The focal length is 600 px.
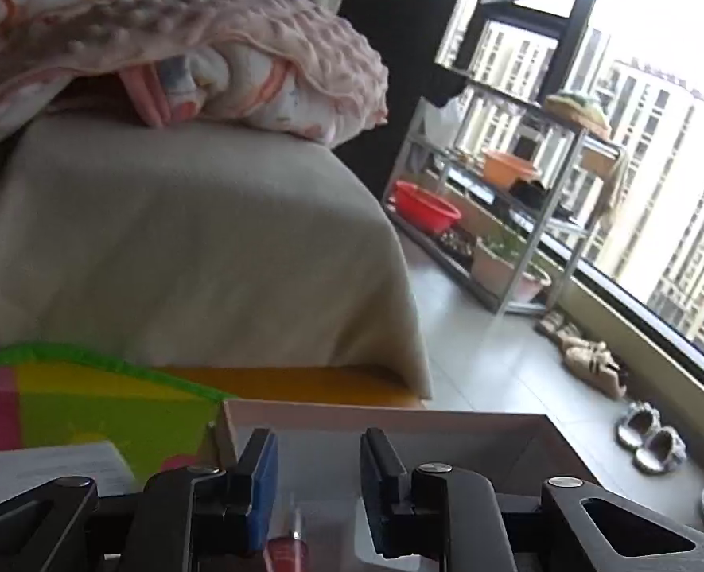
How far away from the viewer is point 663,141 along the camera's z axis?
2146 millimetres

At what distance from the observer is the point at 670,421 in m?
1.827

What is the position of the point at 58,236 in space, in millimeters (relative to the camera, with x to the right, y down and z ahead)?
(-159, -28, 295)

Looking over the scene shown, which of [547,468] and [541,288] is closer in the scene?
[547,468]

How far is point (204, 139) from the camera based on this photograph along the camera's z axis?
0.359 metres

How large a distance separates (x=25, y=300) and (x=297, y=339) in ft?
0.605

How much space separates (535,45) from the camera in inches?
103.47

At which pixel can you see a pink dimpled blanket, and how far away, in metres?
(124,67), 0.303 metres

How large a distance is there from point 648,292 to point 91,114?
7.586ft

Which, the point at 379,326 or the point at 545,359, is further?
the point at 545,359

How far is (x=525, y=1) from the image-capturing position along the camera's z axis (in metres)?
2.554

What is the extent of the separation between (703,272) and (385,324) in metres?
2.105

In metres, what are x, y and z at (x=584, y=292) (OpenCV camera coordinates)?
(0.909, 0.021, 2.208)

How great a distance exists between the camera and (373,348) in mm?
436

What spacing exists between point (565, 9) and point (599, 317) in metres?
1.410

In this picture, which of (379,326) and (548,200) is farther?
(548,200)

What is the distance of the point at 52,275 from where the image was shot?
305 mm

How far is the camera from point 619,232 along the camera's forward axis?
2.250 meters
